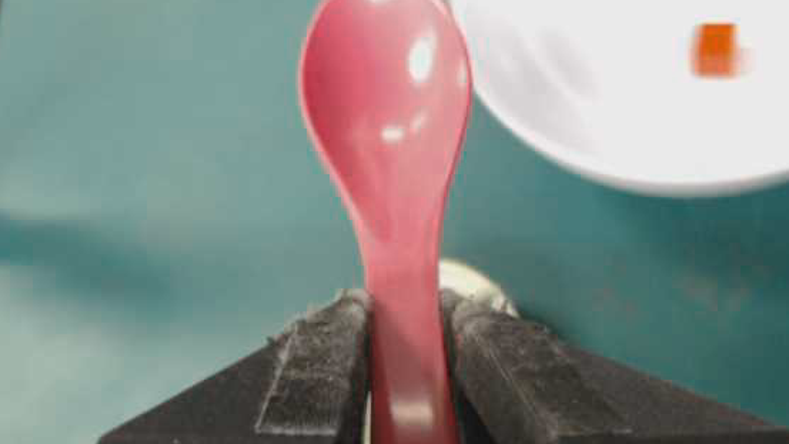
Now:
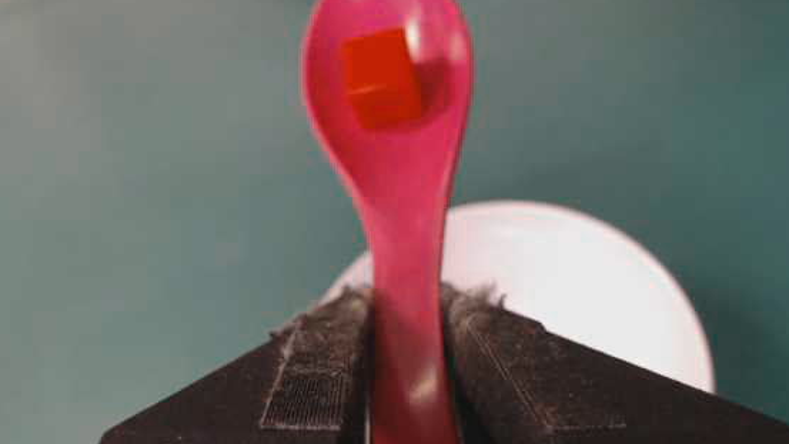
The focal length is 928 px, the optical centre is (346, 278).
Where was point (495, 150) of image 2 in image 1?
out of view
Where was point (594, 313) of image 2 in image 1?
out of view
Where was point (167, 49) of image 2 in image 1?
out of view
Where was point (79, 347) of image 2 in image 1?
out of view
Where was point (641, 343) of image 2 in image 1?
out of view
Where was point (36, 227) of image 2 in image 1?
out of view
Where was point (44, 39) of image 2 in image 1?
out of view
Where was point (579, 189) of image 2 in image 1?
out of view
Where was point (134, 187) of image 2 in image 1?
out of view
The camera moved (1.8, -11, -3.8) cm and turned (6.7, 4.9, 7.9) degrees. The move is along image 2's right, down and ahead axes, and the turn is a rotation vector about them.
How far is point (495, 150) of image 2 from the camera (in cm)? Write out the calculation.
Match in image 1: out of view, so can't triangulate
Depth by eye: about 46.5 cm
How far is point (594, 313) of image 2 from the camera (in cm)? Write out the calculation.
Match in image 1: out of view, so can't triangulate
Depth by eye: about 38.5 cm
